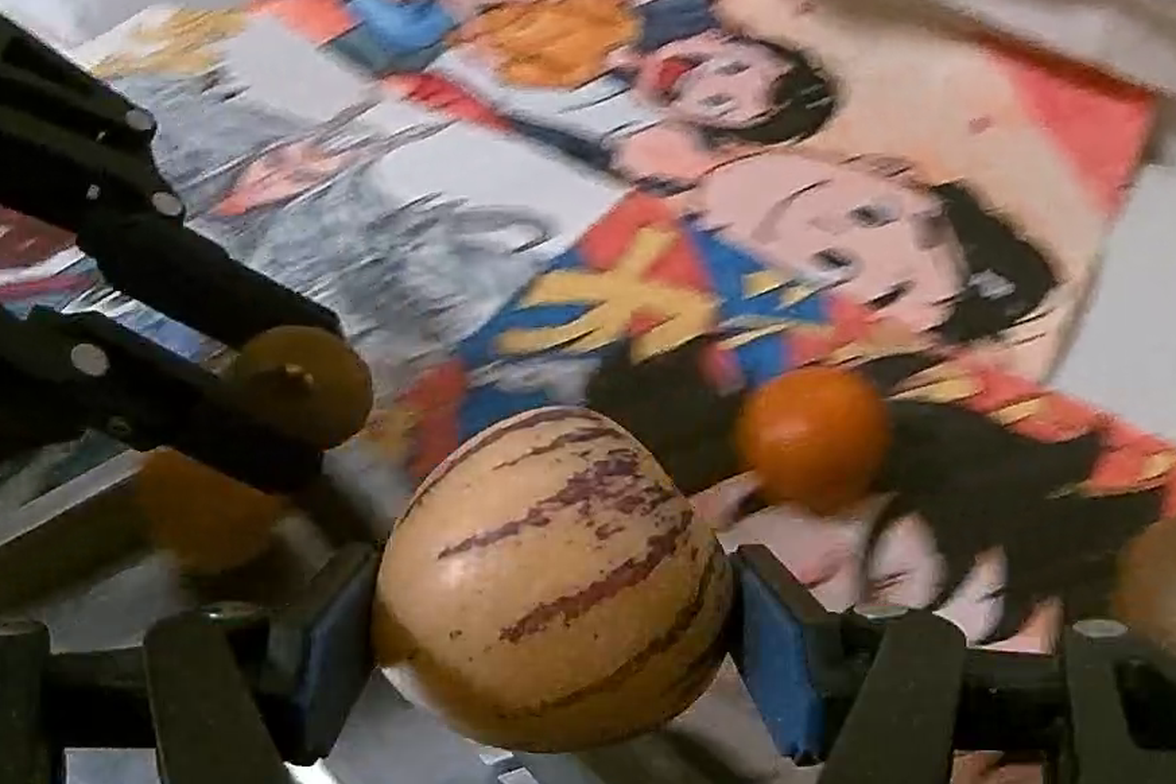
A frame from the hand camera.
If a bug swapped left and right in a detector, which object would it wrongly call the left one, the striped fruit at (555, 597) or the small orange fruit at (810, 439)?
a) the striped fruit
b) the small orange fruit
b) the small orange fruit
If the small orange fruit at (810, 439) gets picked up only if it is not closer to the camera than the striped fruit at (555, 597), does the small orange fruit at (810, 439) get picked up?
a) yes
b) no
a) yes
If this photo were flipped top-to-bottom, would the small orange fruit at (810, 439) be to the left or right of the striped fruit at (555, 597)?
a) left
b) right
b) right
